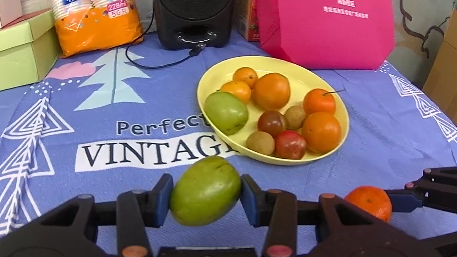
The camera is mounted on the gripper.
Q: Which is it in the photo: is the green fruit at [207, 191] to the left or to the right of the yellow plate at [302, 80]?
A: Left.
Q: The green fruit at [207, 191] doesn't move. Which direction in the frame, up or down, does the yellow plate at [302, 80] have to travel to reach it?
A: Down.
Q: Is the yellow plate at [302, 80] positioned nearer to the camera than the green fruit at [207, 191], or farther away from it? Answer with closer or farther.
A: Farther.
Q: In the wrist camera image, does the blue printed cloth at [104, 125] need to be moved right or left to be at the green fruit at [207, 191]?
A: Right.
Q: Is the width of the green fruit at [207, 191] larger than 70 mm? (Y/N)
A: N.
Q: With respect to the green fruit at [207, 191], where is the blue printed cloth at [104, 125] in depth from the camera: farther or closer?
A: Farther.
